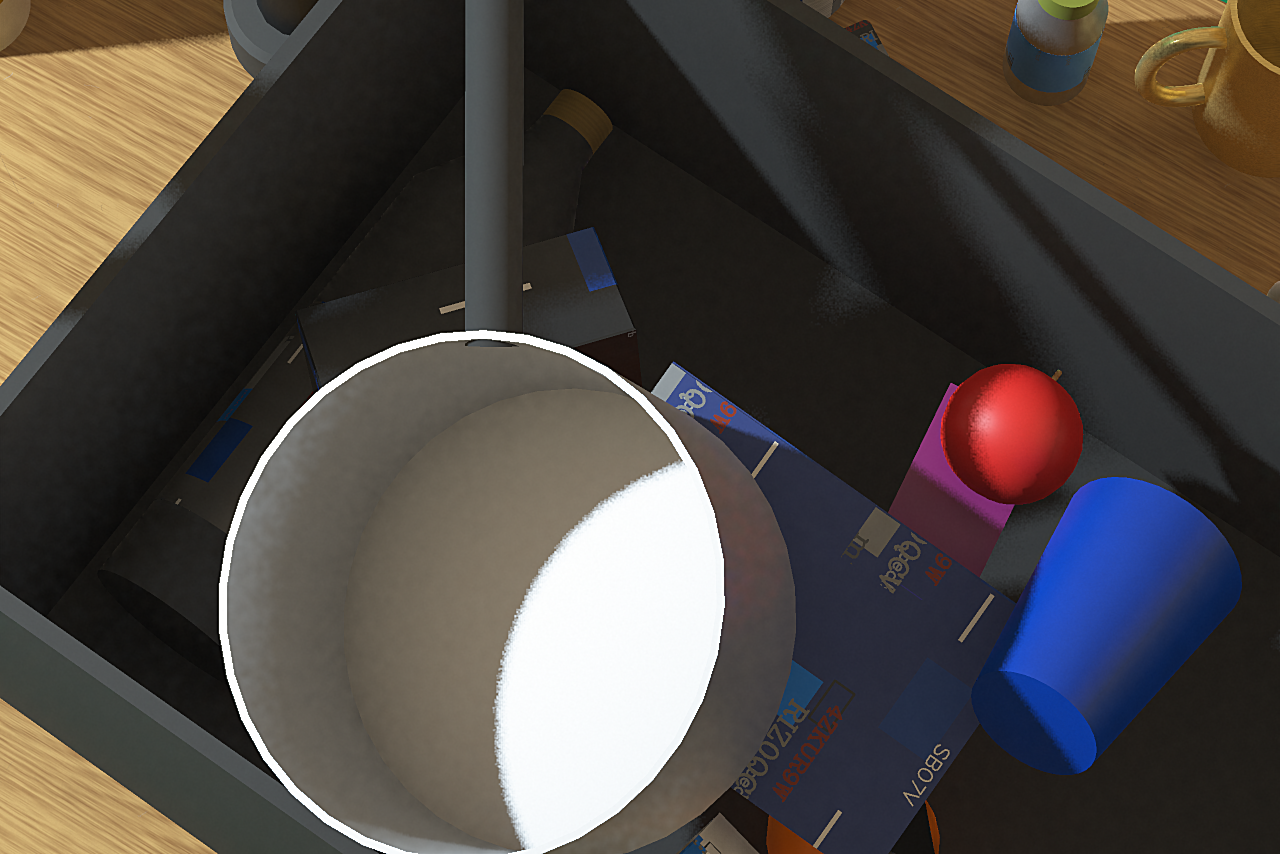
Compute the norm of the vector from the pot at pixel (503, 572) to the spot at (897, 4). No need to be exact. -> 0.4m.
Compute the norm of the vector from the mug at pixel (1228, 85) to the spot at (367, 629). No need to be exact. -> 0.5m.
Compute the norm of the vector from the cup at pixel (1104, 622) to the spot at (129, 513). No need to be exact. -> 0.5m.
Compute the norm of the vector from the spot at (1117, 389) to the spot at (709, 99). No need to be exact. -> 0.2m.
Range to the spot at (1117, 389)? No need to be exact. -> 1.5m.
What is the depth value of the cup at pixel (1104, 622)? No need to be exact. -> 1.3m.
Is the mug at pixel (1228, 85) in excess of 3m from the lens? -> No.
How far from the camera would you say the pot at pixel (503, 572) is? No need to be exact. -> 1.4m.
